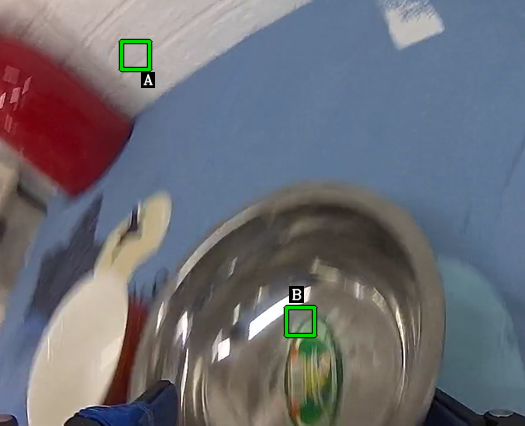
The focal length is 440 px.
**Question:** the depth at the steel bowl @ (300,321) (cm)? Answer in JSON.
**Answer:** {"answer_cm": 14.4}

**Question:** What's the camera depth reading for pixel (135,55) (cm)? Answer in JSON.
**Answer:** {"answer_cm": 56.1}

